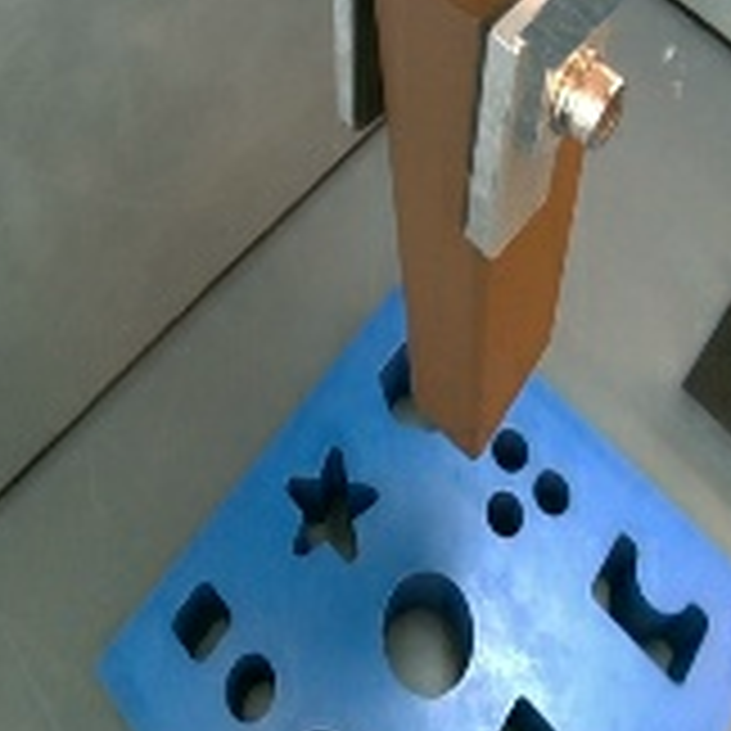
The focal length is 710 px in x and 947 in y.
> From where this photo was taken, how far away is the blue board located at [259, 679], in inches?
14.4 inches
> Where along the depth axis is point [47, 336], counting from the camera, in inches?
16.1 inches
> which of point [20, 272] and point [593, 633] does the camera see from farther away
Point [20, 272]
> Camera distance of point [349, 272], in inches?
18.5 inches
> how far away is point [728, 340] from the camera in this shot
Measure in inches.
15.4 inches
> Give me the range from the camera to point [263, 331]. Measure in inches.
17.9 inches
